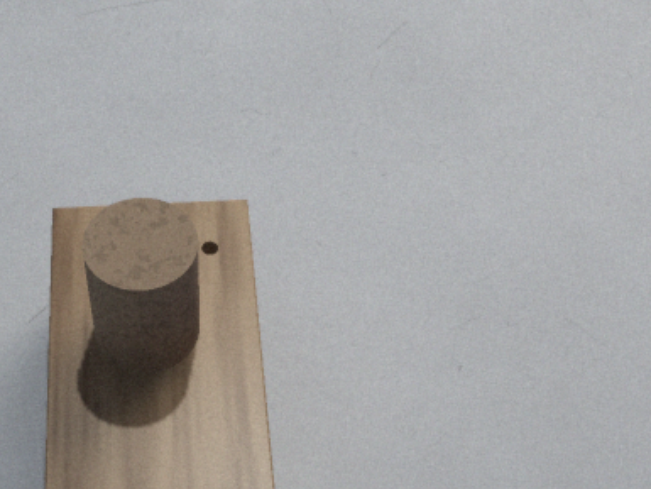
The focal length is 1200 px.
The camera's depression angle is 53 deg.
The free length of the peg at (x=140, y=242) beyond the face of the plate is 33 mm.
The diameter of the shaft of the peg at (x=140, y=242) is 24 mm.
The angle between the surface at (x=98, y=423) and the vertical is 90 deg.
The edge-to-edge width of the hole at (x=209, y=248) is 4 mm.
